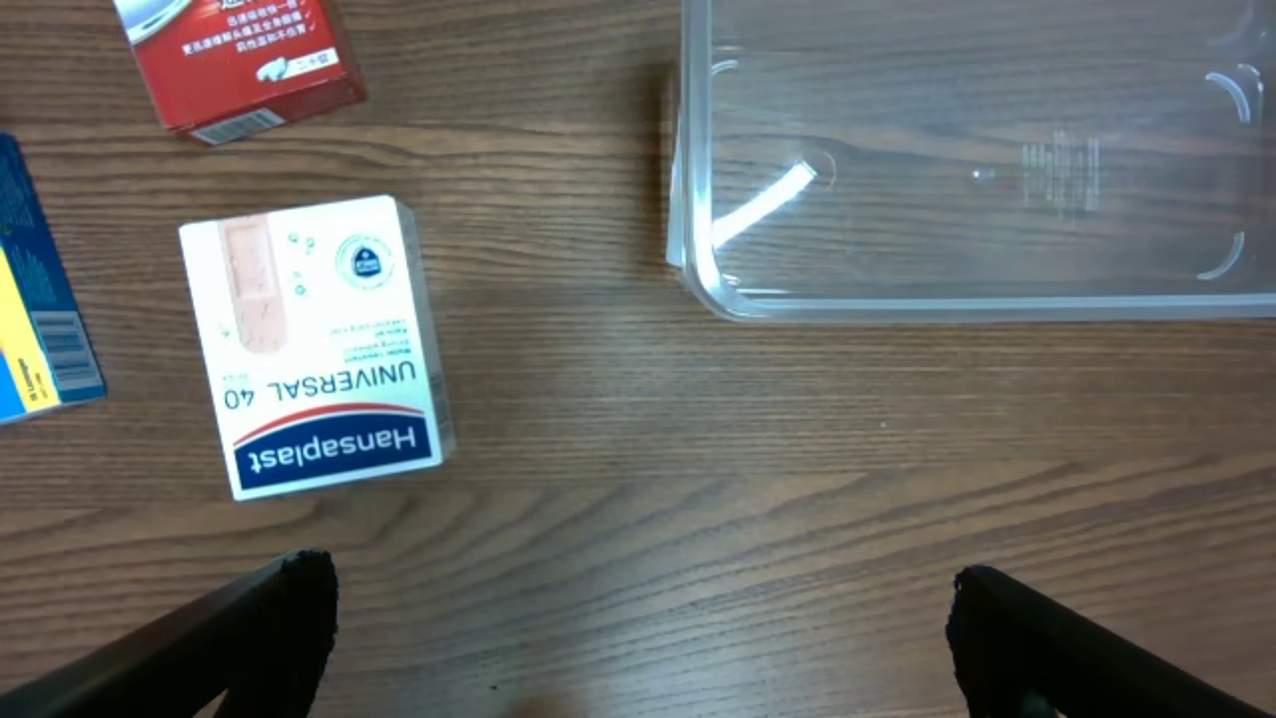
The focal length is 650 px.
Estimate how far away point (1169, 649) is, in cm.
33.5
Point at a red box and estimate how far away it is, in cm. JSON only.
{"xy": [246, 60], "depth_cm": 24.4}
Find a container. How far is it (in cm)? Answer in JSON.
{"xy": [977, 160], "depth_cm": 30.6}
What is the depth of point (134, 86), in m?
0.265
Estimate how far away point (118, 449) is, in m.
0.273
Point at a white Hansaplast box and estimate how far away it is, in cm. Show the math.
Position in the image: (308, 276)
Edge pixels: (294, 210), (342, 481)
Span in pixels = √((342 - 294)² + (481 - 210)²) = 275 px
Physical span ≈ 10.5 cm
Distance from the camera = focal length · physical span / span in pixels = 650 · 10.5 / 275 = 24.8 cm
